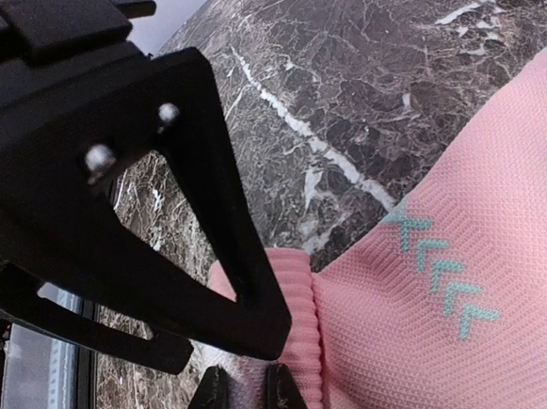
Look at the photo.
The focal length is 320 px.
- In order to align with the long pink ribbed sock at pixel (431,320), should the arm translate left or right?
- right
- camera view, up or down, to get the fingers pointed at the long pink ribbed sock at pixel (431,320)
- up
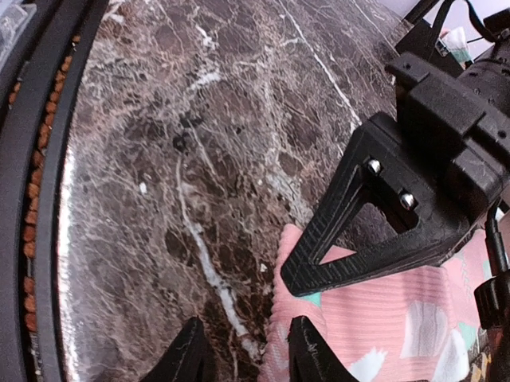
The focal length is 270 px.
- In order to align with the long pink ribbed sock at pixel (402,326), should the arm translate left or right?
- right
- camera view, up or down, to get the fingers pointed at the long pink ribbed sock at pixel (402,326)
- down
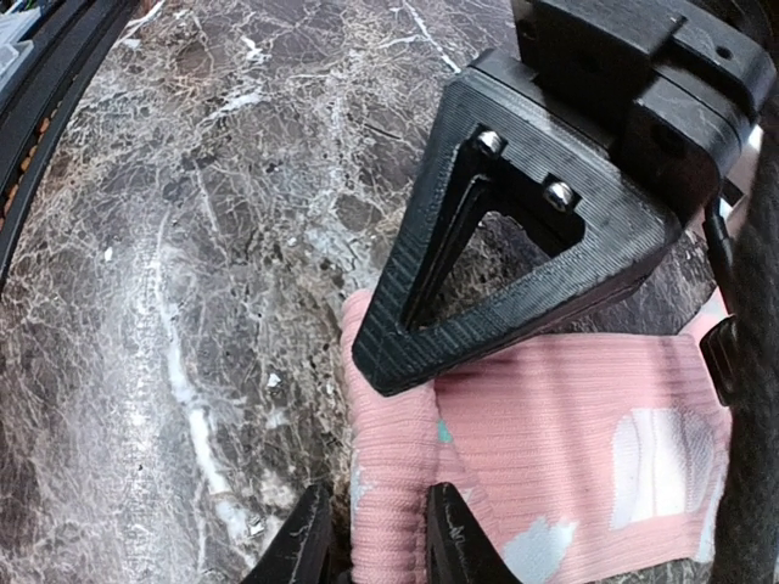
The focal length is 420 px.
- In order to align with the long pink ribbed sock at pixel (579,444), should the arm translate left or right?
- right
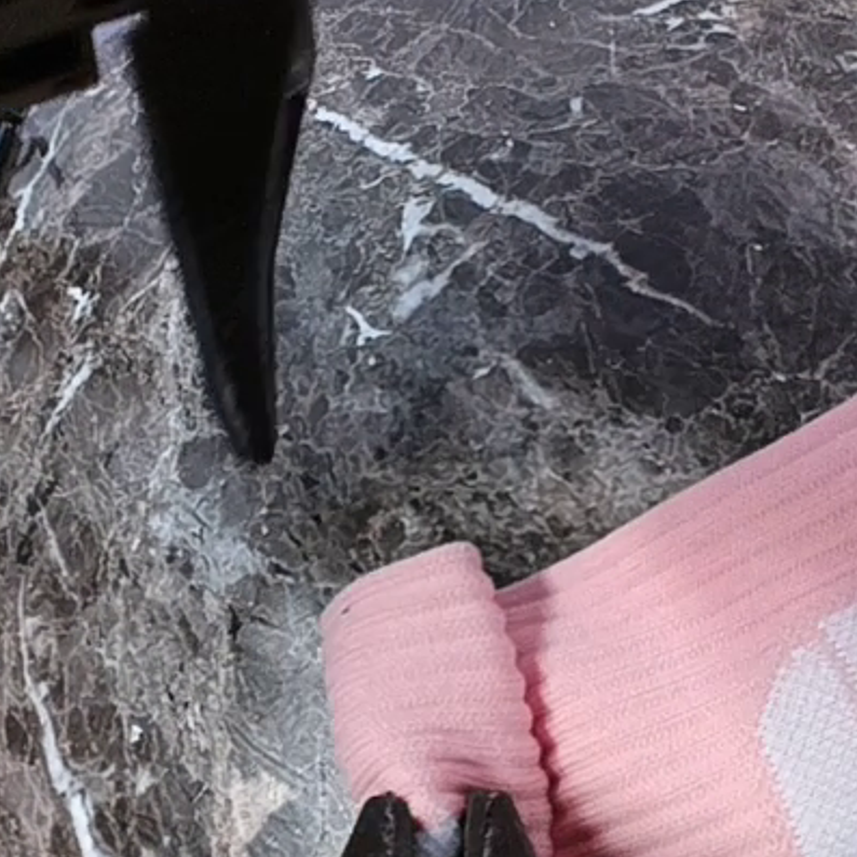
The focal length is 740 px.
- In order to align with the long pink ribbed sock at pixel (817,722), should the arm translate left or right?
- right
